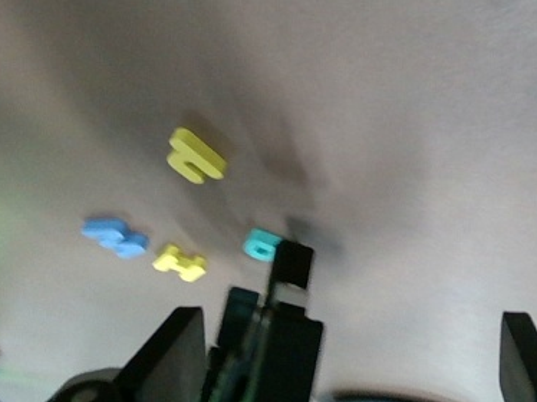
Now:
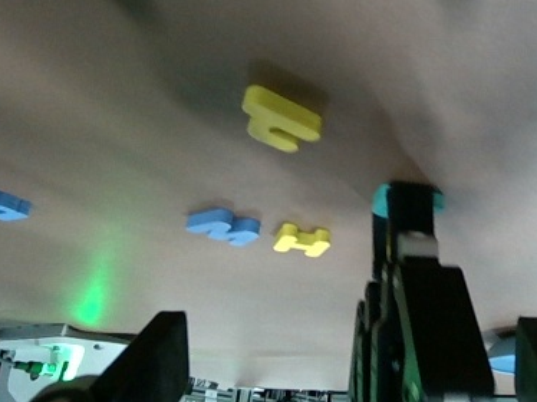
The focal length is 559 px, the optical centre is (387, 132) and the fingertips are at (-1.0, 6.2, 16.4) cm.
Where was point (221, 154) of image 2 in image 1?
[139, 171]
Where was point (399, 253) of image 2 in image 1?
[274, 298]
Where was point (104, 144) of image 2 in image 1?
[40, 137]
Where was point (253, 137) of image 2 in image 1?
[170, 165]
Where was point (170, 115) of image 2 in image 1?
[109, 127]
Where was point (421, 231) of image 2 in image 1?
[297, 284]
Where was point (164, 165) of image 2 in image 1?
[85, 169]
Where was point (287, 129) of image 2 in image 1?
[199, 166]
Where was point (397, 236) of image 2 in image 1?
[275, 282]
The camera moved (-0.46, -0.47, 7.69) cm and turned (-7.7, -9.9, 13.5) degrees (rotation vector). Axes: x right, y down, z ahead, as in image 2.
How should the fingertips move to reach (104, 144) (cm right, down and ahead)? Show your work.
Match in image 1: (40, 137)
Lens distortion: small
With the camera's turn undone = (40, 137) rotated by (7.7, 9.9, -13.5) degrees = (163, 128)
Parallax in x = 163 - 104 = 59 px
Pixels from centre = 163 - 387 = -224 px
Depth = (focal length × move right - pixels from centre × move ahead) / parallax = (559 × (-0.46) - (-224) × 7.69) / 59 = (-257.14 - (-1722.56)) / 59 = 1465.42 / 59 = 24.8 cm
Right of the camera ≈ -12.8 cm
Down from the camera ≈ 0.5 cm
From the fingertips = (right, down, depth) - fingertips = (-12.8, 0.5, 24.8) - (-1.0, 6.2, 16.4) = (-11.8, -5.7, 8.4) cm
Between the fingers? no
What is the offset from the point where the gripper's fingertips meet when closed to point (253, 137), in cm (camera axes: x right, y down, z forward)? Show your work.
Match in image 1: (170, 165)
Lens distortion: small
With the camera's turn undone = (170, 165) rotated by (7.7, 9.9, -13.5) degrees = (279, 127)
Parallax in x = 279 - 253 = 26 px
Pixels from centre = 279 - 387 = -108 px
Depth = (focal length × move right - pixels from centre × move ahead) / parallax = (559 × (-0.46) - (-108) × 7.69) / 26 = (-257.14 - (-830.52)) / 26 = 573.38 / 26 = 22.1 cm
Right of the camera = (x - centre x) × depth / focal length = (253 - 387) × 22.1 / 559 = -5.3 cm
Down from the camera = (y - centre y) × depth / focal length = (137 - 132) × 22.1 / 559 = 0.2 cm
From the fingertips = (right, down, depth) - fingertips = (-5.3, 0.2, 22.1) - (-1.0, 6.2, 16.4) = (-4.3, -6.0, 5.7) cm
Between the fingers? no
